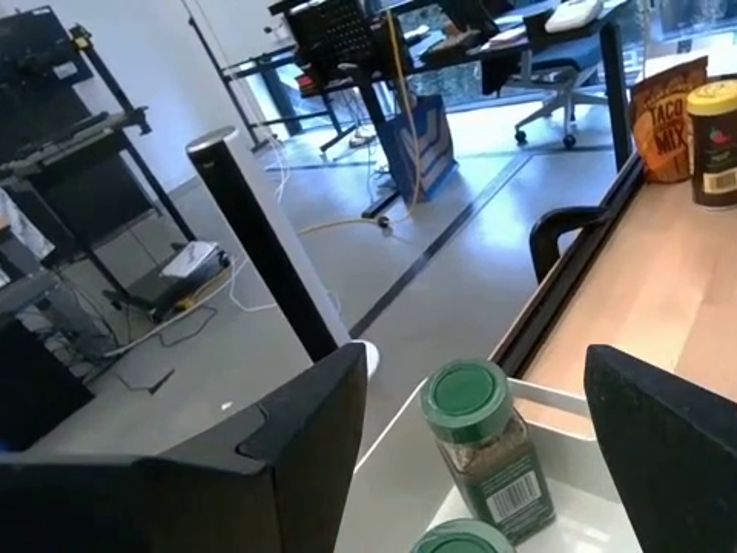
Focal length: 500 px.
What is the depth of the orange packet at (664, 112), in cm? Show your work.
Actual size ≈ 11.8 cm
Edges: (652, 182), (673, 66)
Apparent size = √((673 - 652)² + (182 - 66)²) = 118 px
Distance = focal length · actual size / apparent size = 500 · 11.8 / 118 = 50.0 cm
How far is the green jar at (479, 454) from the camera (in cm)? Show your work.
Actual size ≈ 4.2 cm
Edges: (449, 467), (528, 434)
Apparent size = √((528 - 449)² + (467 - 434)²) = 86 px
Distance = focal length · actual size / apparent size = 500 · 4.2 / 86 = 24.4 cm
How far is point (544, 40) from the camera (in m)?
1.74
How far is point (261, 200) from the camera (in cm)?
149.1
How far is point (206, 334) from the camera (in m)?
2.44
